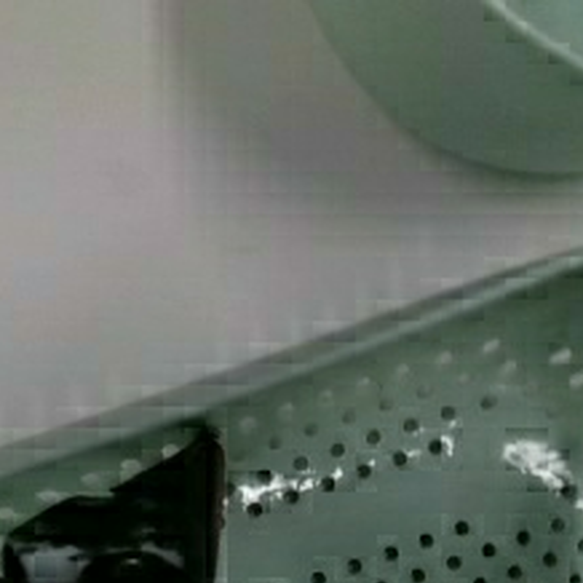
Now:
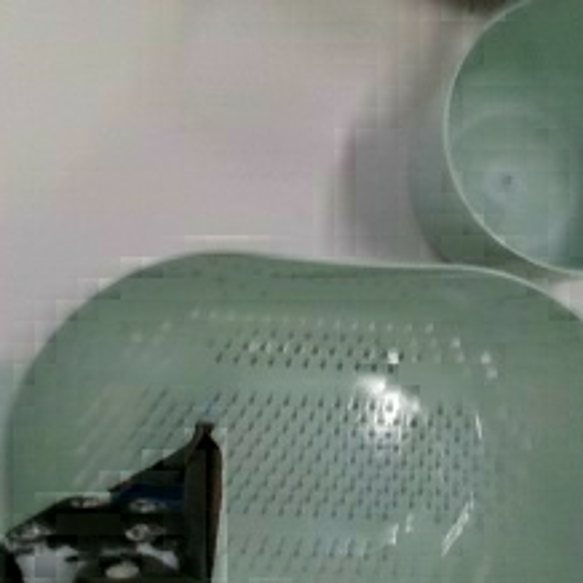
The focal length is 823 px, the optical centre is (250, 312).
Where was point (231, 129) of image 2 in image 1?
out of view
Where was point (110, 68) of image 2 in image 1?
out of view
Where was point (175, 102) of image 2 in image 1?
out of view
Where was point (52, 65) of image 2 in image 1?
out of view
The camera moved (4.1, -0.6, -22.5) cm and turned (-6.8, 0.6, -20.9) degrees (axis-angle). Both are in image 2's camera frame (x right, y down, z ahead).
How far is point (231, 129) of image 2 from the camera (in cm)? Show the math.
In image 1: out of view, so can't triangulate
Depth by eye ≈ 37.3 cm
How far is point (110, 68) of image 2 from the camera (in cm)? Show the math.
In image 1: out of view, so can't triangulate
Depth by eye ≈ 37.4 cm
